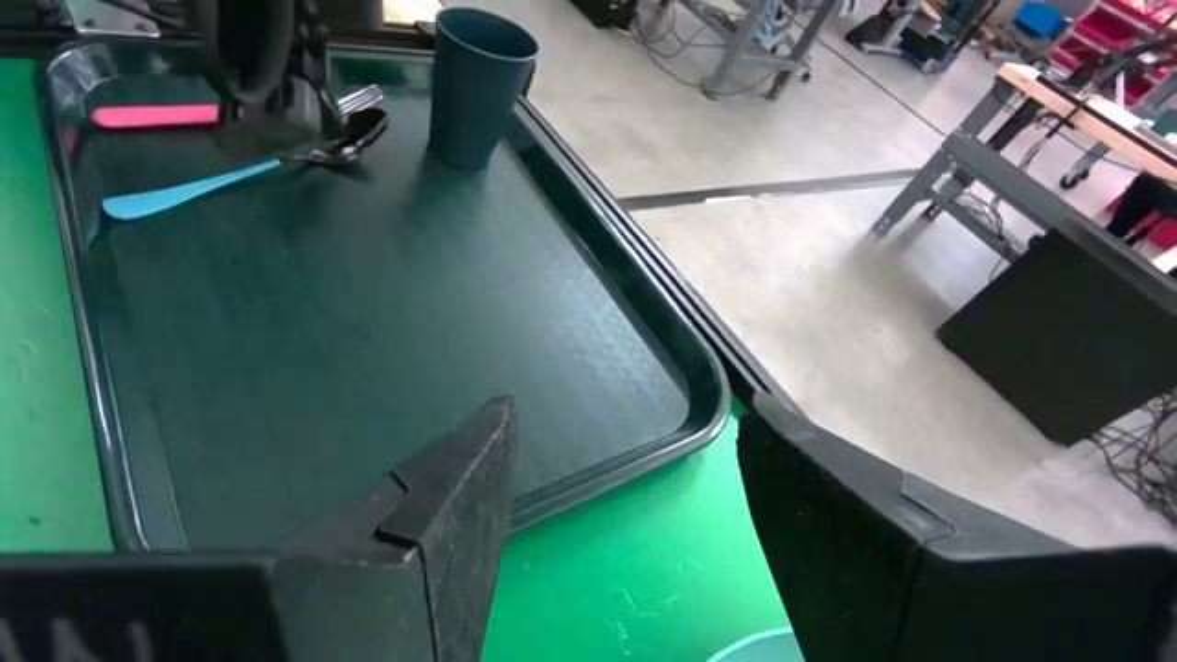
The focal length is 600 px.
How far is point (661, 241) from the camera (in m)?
2.19
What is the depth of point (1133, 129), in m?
2.15
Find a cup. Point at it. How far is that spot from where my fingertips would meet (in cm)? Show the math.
Where the fingertips would meet: at (642, 430), depth ≈ 10.9 cm
Cup: at (484, 61), depth ≈ 44.4 cm
Forward = object depth - fingertip depth = 44.4 - 10.9 = 33.5 cm
Right of the fingertips ≈ -8.5 cm
Down from the fingertips ≈ -21.9 cm
Distance = √(forward² + right² + down²) = √(33.5² + (-8.5)² + (-21.9)²) = 40.9 cm
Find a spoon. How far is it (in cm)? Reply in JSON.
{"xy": [133, 205], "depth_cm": 36.8}
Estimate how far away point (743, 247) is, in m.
2.37
